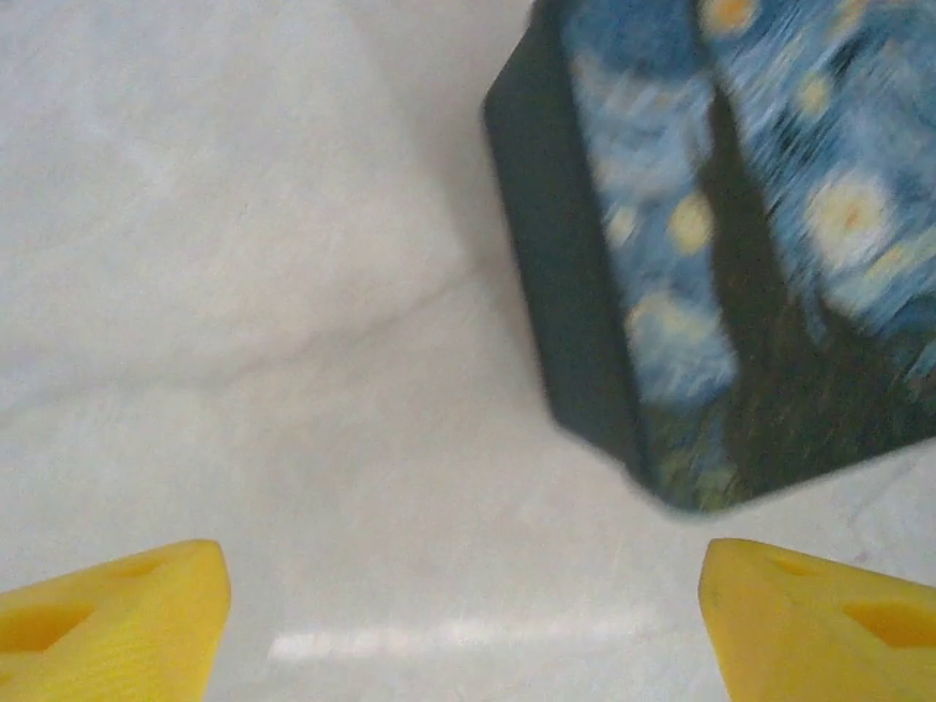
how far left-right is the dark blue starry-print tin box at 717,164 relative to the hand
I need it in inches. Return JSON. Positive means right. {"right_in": 2.2}
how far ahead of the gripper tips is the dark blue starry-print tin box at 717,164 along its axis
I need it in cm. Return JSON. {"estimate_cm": 6.1}
